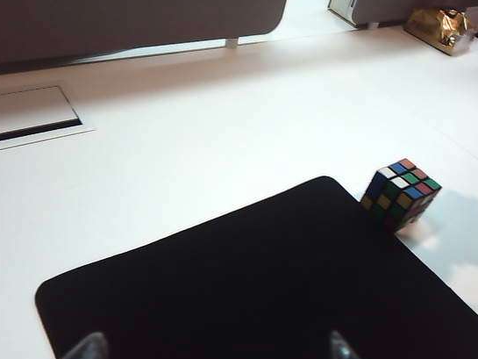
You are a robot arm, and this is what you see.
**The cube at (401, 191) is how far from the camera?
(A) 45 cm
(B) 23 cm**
(A)

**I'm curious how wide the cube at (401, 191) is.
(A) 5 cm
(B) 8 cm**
(B)

